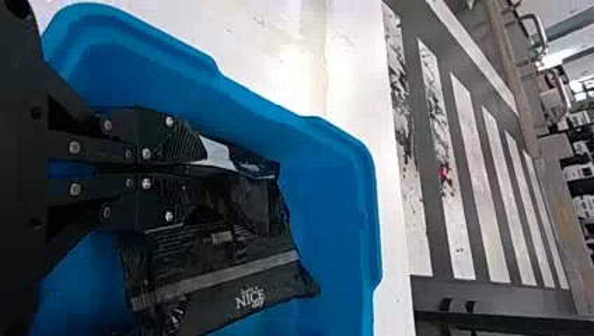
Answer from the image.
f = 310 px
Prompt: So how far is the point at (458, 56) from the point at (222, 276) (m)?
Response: 4.5

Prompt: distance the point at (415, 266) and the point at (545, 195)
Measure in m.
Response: 4.9

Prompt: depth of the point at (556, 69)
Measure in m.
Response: 6.2

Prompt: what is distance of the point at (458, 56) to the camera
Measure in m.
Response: 3.9

